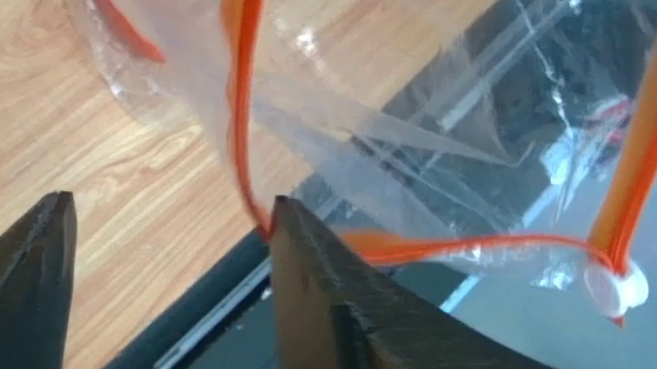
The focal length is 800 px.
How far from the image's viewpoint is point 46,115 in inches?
13.86

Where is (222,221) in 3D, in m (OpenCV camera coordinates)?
(-0.059, 0.020, 0.440)

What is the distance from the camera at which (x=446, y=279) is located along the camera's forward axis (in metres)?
0.576

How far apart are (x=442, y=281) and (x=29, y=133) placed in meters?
0.321

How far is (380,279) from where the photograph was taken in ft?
0.352

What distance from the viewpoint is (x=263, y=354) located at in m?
0.485

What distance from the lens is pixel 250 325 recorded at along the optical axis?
18.56 inches

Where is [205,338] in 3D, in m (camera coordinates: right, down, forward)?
(-0.071, 0.087, 0.458)

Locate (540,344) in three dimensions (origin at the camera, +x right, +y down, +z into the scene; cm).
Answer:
(16.0, 12.4, 68.2)

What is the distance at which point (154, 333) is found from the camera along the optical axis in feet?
1.413

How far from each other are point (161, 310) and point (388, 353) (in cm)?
36.4

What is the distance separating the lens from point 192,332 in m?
0.449

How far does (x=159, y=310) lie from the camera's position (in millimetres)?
428

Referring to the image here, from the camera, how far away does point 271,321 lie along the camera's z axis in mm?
481
